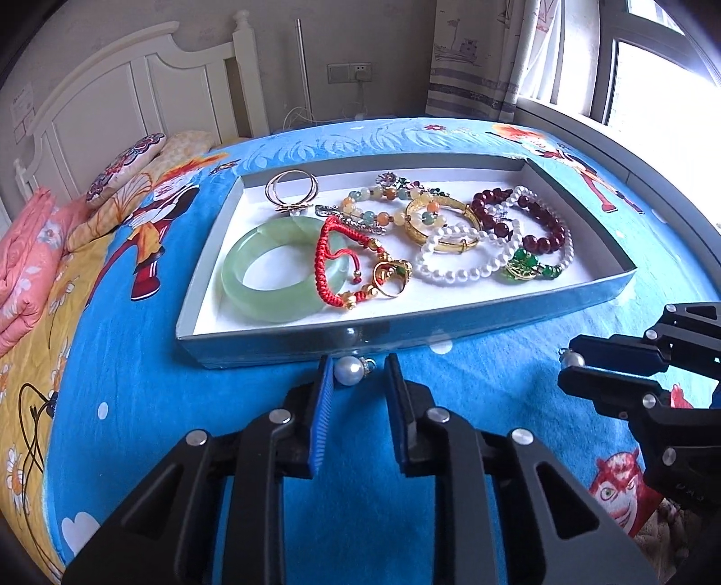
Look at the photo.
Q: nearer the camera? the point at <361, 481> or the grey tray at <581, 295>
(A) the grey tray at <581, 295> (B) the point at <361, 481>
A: B
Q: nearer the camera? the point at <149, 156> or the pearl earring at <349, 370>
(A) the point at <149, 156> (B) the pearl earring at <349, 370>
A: B
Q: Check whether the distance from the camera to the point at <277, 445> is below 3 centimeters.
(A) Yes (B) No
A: B
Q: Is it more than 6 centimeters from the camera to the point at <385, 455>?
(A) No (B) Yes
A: B
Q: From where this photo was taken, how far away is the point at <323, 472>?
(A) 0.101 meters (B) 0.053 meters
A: A
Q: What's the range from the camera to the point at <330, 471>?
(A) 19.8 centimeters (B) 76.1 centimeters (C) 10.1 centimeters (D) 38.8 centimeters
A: C
